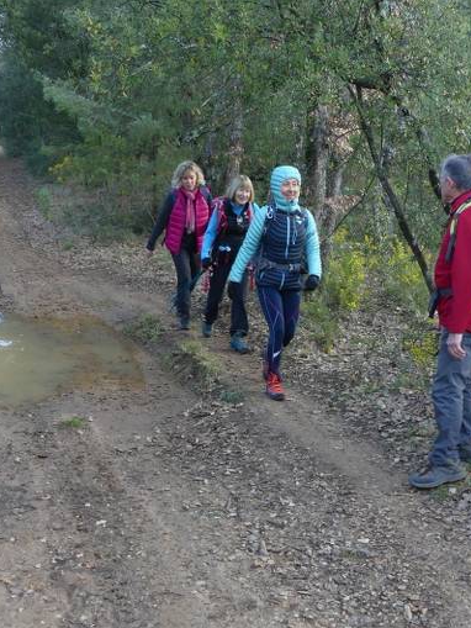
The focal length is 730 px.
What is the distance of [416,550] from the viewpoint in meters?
4.73

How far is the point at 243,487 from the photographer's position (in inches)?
227

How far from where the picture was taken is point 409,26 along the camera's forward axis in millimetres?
7230

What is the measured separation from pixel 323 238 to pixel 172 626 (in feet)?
24.7

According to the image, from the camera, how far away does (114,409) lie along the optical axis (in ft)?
24.2

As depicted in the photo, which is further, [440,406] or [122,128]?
[122,128]

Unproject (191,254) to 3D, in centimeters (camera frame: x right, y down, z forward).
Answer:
(-58, -79, 991)

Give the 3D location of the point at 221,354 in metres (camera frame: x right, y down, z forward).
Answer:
(-0.17, 0.48, 8.70)

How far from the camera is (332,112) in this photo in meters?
9.63

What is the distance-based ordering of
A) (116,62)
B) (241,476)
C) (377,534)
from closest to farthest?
(377,534), (241,476), (116,62)

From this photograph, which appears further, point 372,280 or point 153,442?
point 372,280

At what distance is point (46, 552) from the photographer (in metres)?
4.81

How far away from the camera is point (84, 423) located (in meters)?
6.92

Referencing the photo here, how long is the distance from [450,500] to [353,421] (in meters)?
1.72

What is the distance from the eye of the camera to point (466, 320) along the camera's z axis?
502 cm

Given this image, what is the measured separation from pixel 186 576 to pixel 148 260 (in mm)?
10540

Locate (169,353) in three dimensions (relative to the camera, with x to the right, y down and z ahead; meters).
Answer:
(-0.80, 0.48, 8.99)

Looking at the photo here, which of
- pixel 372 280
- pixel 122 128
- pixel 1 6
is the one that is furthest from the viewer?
pixel 1 6

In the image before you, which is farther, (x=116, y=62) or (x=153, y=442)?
(x=116, y=62)

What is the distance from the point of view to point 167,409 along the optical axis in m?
7.47

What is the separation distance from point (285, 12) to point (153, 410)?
4.37 meters

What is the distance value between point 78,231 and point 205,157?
180 inches

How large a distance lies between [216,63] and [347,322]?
3887 mm
